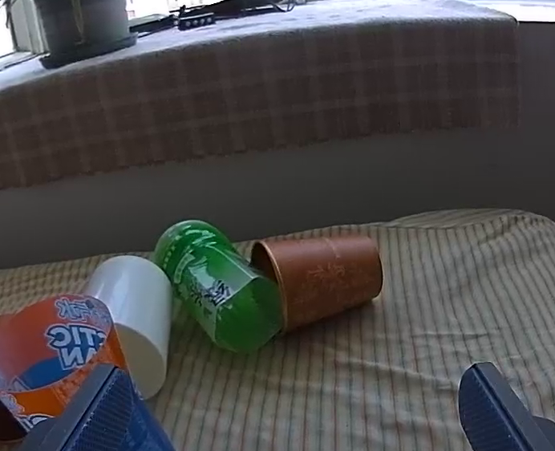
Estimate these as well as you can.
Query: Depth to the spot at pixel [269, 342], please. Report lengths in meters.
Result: 0.35 meters.
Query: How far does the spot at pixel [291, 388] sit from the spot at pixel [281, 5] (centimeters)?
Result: 73 centimeters.
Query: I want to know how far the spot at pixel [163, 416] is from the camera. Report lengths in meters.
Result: 0.30 meters.
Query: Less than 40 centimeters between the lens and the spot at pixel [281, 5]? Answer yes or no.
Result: No.
